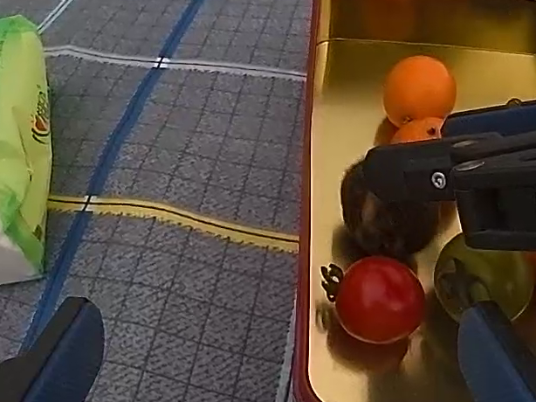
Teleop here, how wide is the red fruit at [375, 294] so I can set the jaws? Somewhere near 3.1cm.
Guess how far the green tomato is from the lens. 17.6cm from the camera.
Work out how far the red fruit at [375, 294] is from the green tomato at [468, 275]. About 3.4cm apart.
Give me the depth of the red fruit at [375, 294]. Close to 17.4cm.
